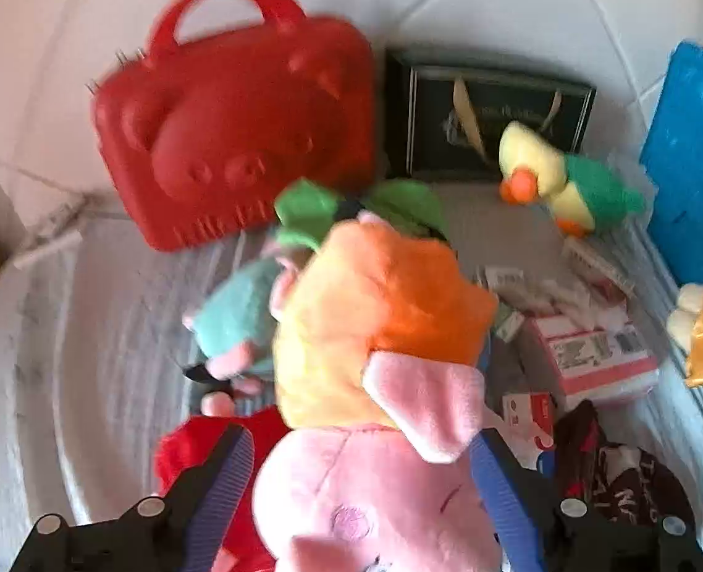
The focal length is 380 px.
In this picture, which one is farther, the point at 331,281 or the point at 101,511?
the point at 101,511

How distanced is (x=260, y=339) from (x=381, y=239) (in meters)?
0.127

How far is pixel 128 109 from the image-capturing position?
0.272 m

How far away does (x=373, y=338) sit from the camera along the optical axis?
15.5 centimetres

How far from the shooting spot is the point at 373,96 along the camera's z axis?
14.48 inches

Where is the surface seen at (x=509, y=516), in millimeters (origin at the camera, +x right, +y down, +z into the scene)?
(38, 54, 73)

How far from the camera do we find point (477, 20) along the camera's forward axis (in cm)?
44.4

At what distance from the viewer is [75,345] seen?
33.6 centimetres

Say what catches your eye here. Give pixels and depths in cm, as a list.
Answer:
- pink pig plush (361, 533): 12.4 cm

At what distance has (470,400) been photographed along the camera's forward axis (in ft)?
0.451

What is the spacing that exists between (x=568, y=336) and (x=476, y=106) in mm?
296

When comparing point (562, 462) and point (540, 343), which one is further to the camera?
point (540, 343)

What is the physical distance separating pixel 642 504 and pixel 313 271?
0.287 meters

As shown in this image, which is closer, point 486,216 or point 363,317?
point 363,317

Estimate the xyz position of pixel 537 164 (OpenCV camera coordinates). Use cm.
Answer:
(20.8, -14.4, 38.1)

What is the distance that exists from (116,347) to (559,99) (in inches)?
23.53

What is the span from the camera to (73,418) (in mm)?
276

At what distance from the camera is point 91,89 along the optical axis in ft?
1.337
